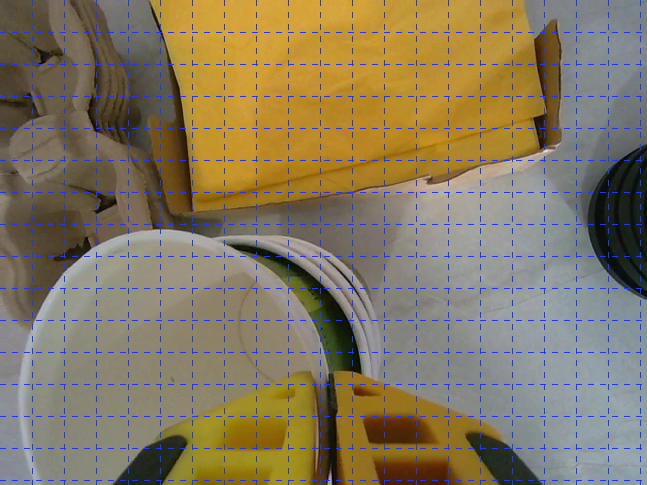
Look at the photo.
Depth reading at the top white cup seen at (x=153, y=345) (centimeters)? 13.6 centimetres
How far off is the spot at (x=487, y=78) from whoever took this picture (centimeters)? 20.6 centimetres
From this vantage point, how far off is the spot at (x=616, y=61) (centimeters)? 22.8 centimetres
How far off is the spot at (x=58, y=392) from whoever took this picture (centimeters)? 11.0 centimetres
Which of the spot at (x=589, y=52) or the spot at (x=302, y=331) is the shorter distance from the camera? The spot at (x=302, y=331)
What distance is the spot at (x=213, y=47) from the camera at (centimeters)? 23.8 centimetres
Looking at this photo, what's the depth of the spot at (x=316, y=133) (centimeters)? 22.8 centimetres
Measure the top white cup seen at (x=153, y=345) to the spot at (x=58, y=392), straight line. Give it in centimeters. 3.1 centimetres
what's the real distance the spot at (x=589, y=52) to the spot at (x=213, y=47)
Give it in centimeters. 22.2 centimetres
